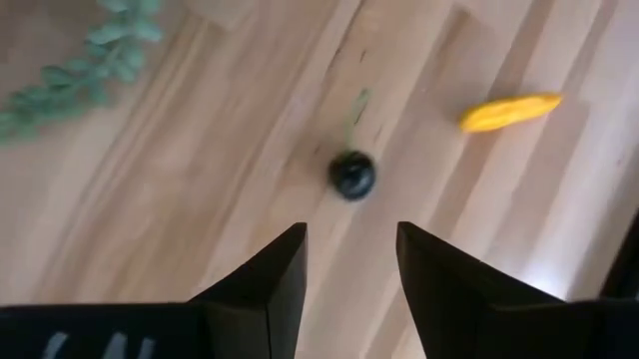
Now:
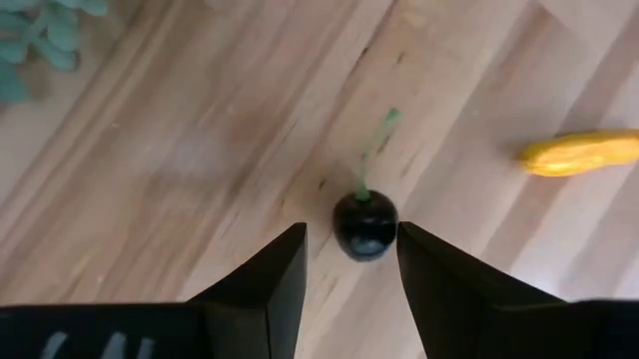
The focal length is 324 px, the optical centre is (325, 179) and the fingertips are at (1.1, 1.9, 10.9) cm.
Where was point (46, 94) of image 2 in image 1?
[116, 102]
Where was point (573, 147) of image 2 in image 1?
[498, 106]
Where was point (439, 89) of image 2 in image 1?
[395, 74]
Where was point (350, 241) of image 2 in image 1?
[341, 187]
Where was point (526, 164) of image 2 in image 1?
[467, 123]
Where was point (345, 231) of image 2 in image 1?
[336, 181]
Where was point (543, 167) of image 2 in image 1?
[480, 124]
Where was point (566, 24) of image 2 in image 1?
[482, 20]
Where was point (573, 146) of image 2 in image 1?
[498, 106]
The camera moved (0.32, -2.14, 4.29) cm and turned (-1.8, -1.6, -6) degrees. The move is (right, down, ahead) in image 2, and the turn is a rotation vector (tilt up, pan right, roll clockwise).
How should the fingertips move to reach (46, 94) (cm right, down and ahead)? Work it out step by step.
Same point in image 1: (116, 102)
Lens distortion: small
With the camera's turn undone = (116, 102) rotated by (1.8, 1.6, 6) degrees = (136, 72)
Shift in x = 136 - 46 = 90 px
Pixels from centre = 136 - 325 = -189 px
Depth = (focal length · move right - pixels from centre · move ahead) / shift = (324 · 0.32 - (-189) · 4.29) / 90 = (103.68 - (-810.81)) / 90 = 914.49 / 90 = 10.2 cm
Right of the camera = (x - centre x) · depth / focal length = (46 - 325) · 10.2 / 324 = -8.8 cm
Down from the camera = (y - centre y) · depth / focal length = (94 - 179) · 10.2 / 324 = -2.7 cm
Offset = (right, down, depth) - fingertips = (-8.8, -2.7, 10.2) - (1.1, 1.9, 10.9) = (-9.9, -4.6, -0.7) cm
Would closing now pinch that exact spot? no
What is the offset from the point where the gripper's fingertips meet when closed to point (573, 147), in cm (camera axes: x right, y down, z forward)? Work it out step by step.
Same point in image 1: (498, 106)
Lens distortion: small
With the camera's turn undone = (498, 106) rotated by (1.8, 1.6, 6) degrees = (518, 113)
Shift in x = 518 - 573 = -55 px
Pixels from centre = 518 - 325 = 193 px
Depth = (focal length · move right - pixels from centre · move ahead) / shift = (324 · 0.32 - 193 · 4.29) / (-55) = (103.68 - 827.97) / (-55) = -724.29 / (-55) = 13.2 cm
Right of the camera = (x - centre x) · depth / focal length = (573 - 325) · 13.2 / 324 = 10.1 cm
Down from the camera = (y - centre y) · depth / focal length = (147 - 179) · 13.2 / 324 = -1.3 cm
Offset = (right, down, depth) - fingertips = (10.1, -1.3, 13.2) - (1.1, 1.9, 10.9) = (9.0, -3.2, 2.3) cm
Would closing now pinch that exact spot? no
